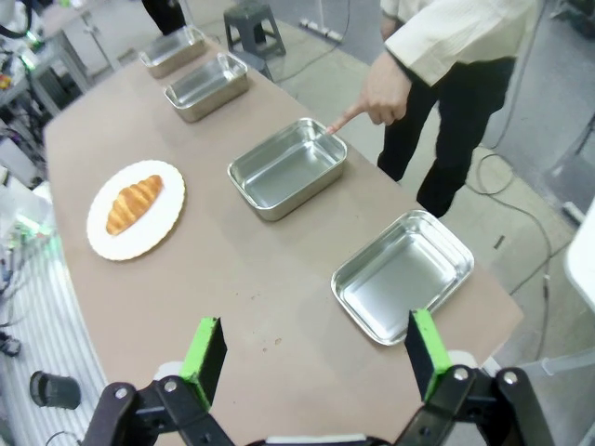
**Question:** How far into the scene is point x=174, y=74, counting from the camera? Use millimetres. No need to be exact. Write numbers in words.
**Answer:** eight hundred sixteen millimetres

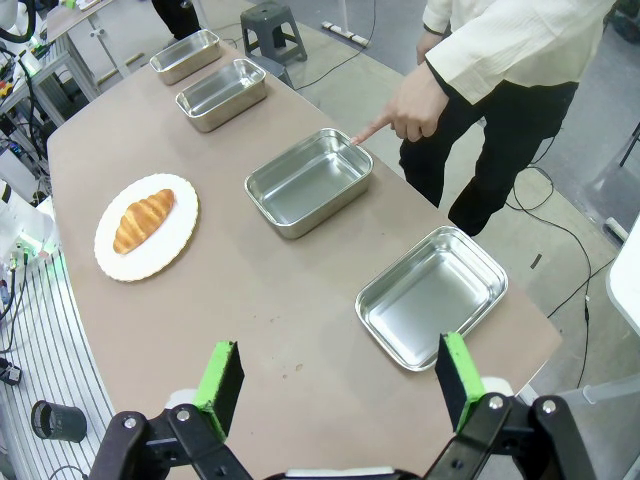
**Question:** How far into the scene is point x=393, y=382, counting from the camera? Use millimetres. No need to be exact. Write numbers in words.
**Answer:** four hundred forty millimetres

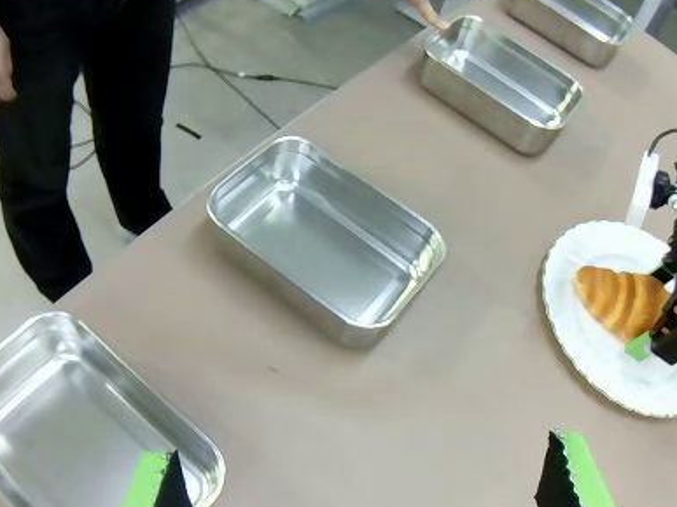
**Question:** How far into the scene is point x=548, y=194, counting from the camera? Use millimetres. No need to be exact. Write numbers in words.
**Answer:** six hundred seventy-five millimetres

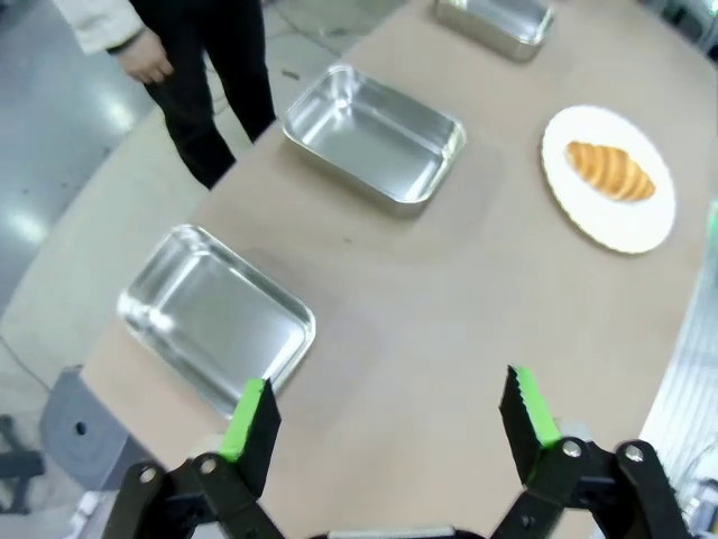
**Question:** How far into the scene is point x=637, y=352, counting from the camera? Use millimetres. No need to be exact. Write numbers in words.
**Answer:** four hundred fourteen millimetres

